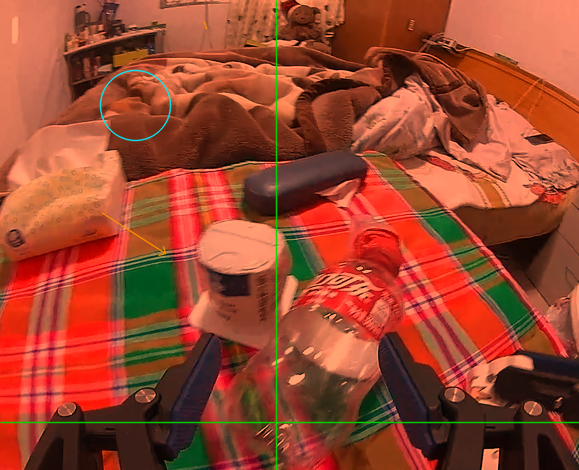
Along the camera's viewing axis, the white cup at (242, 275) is 14.0 cm out.
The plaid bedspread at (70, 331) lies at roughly 15.5 cm from the camera.
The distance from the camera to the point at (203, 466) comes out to 11.0 cm.
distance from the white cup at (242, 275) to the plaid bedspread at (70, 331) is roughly 14.3 cm
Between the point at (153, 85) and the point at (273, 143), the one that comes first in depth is the point at (273, 143).
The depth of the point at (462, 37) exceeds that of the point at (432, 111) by 67.6 cm.
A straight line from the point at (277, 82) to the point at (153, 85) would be 31.2 cm long.
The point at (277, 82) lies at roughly 66.8 cm from the camera.
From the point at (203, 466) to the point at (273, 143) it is 41.7 cm.
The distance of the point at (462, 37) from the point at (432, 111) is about 145.7 cm.
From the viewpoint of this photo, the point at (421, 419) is 6.2 cm away.
